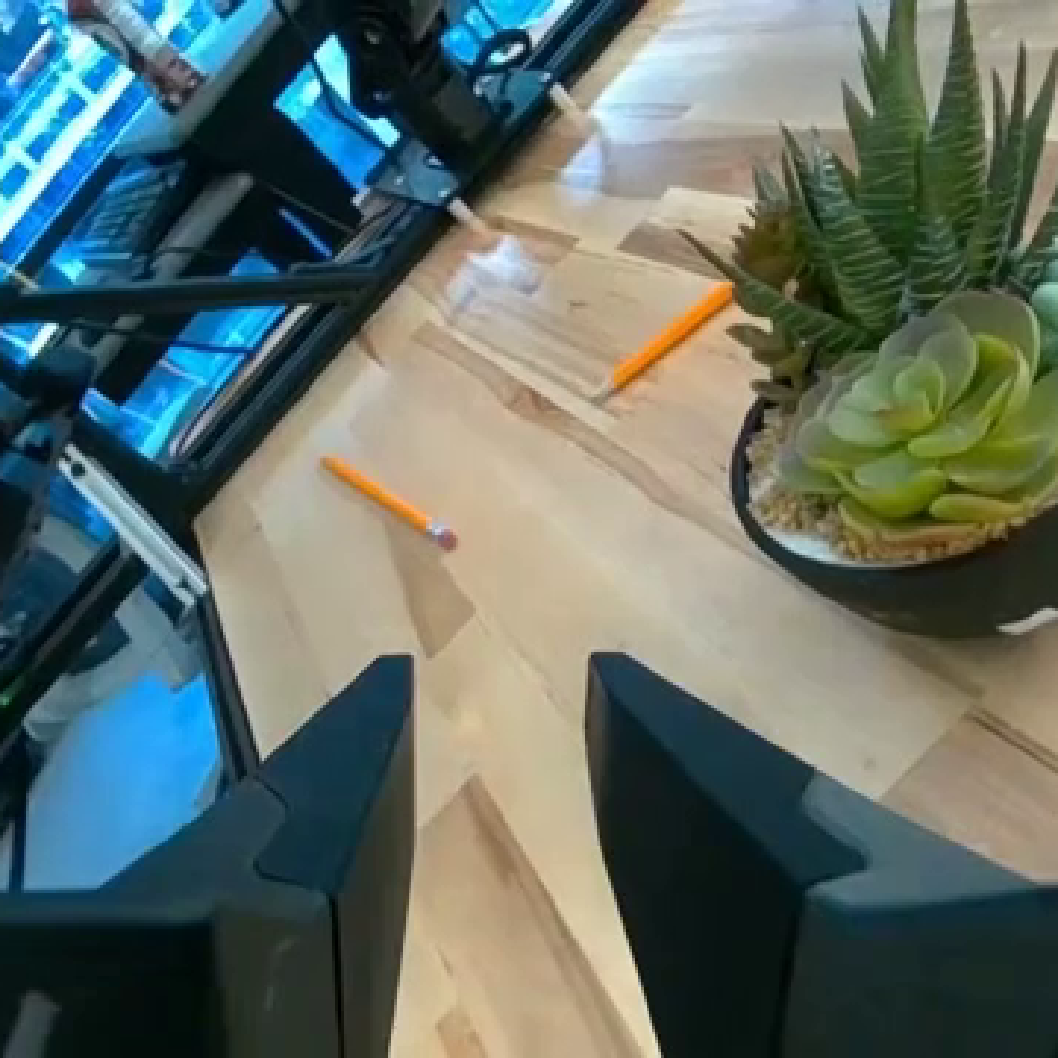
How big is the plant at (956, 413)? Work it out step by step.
True span ≈ 6.0 cm
Endpoints: (873, 539), (1028, 307)
Apparent span = sqrt((1028 - 873)^2 + (539 - 307)^2) = 279 px
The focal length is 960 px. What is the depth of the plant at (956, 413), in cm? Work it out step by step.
Distance from the camera = focal length * true span / apparent span = 960 * 6.0 / 279 = 20.6 cm
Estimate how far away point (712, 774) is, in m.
0.076
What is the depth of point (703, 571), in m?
0.338
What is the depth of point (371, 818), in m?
0.068
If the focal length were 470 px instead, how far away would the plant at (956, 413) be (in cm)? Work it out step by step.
Distance from the camera = focal length * true span / apparent span = 470 * 6.0 / 279 = 10.1 cm
